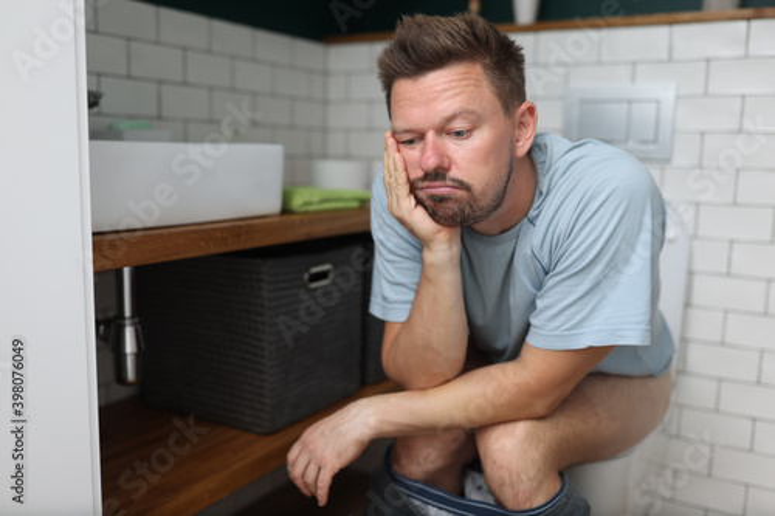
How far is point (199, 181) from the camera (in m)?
1.27
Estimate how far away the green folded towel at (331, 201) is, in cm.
167.5
